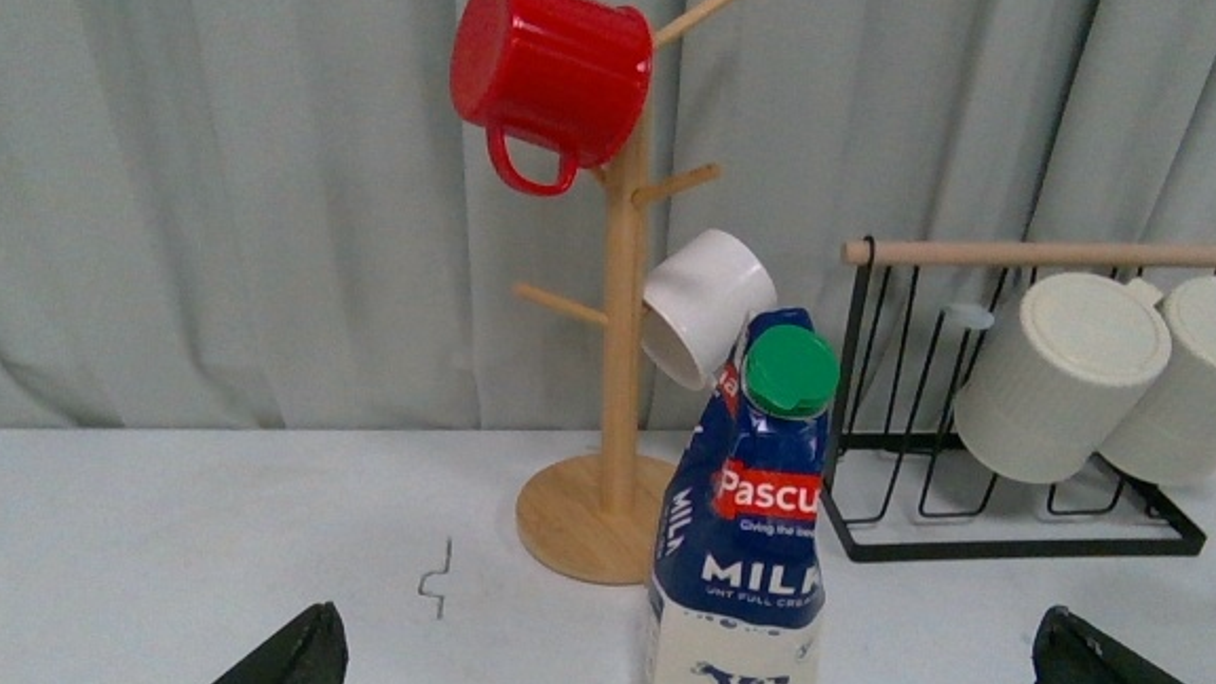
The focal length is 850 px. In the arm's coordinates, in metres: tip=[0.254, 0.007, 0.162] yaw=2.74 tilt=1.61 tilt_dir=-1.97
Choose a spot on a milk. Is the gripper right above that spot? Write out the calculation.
Milk: at (744, 573)
Where the gripper would land: below the image
Offset right in the image ≈ 0.050 m
Offset up in the image ≈ 0.169 m
Image right, in the arm's axes = (cos(yaw), sin(yaw)) = (cos(2.74), sin(2.74)) = (-0.920, 0.391)
Image up, in the arm's axes = (-sin(yaw), cos(yaw)) = (-0.391, -0.920)
Move = offset right * image right + offset up * image up = 0.050 * (-0.920, 0.391) + 0.169 * (-0.391, -0.920) = (-0.112, -0.136) m
New position = tip + move = (0.254, 0.007) + (-0.112, -0.136) = (0.142, -0.129) m
Length of the move = sqrt((-0.112)^2 + (-0.136)^2) = 0.176 m
Lined up (within 0.02 m)? 0.176 >= 0.02, so no
